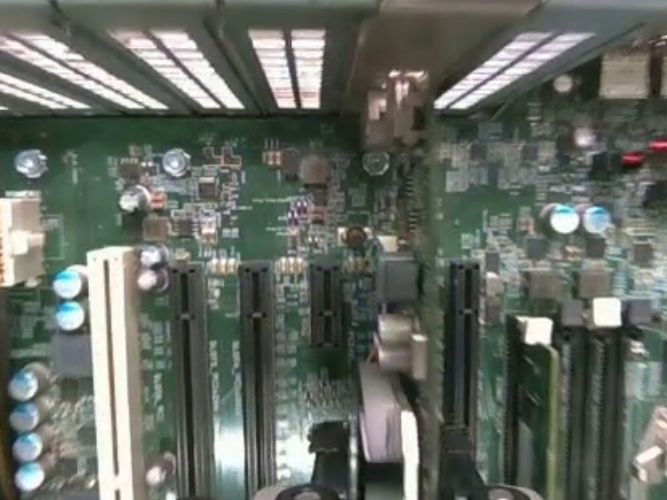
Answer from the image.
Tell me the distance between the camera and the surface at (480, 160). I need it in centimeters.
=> 19.0 centimeters.
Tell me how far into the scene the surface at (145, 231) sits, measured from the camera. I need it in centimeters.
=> 18.9 centimeters.
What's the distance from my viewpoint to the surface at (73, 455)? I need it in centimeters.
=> 19.2 centimeters.
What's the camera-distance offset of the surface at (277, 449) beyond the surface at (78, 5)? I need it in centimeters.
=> 11.2 centimeters.
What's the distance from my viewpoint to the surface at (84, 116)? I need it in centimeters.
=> 18.6 centimeters.
